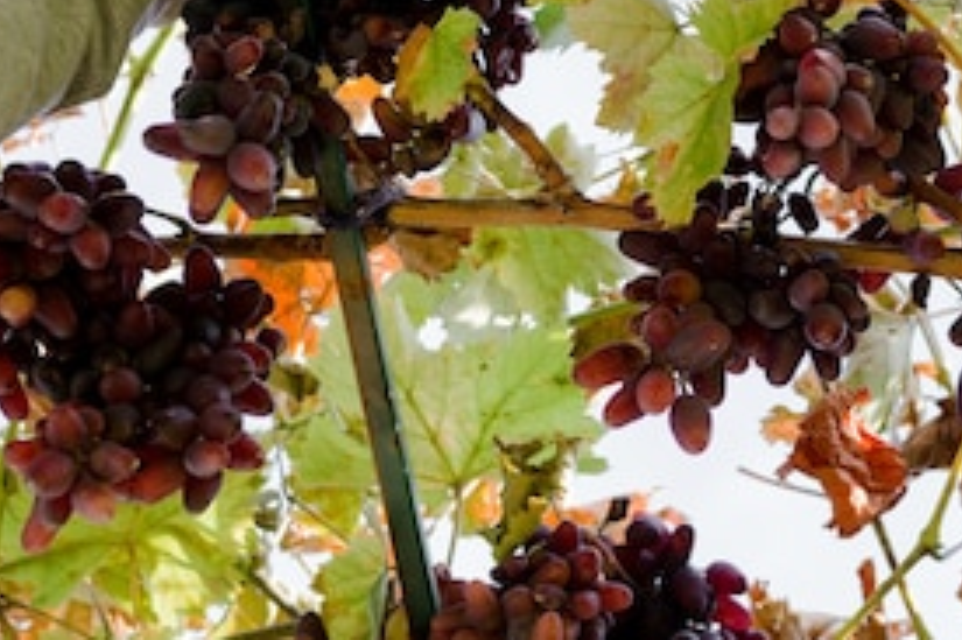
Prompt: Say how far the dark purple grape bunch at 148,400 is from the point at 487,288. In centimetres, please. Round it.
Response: Approx. 64cm

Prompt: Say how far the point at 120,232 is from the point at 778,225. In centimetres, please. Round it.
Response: Approx. 34cm

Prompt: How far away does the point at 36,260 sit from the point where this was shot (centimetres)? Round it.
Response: Approx. 189cm

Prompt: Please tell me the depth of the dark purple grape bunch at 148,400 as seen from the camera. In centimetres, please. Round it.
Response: Approx. 190cm

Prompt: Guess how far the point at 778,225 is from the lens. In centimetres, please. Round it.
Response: Approx. 192cm

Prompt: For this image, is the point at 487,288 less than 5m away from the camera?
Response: Yep

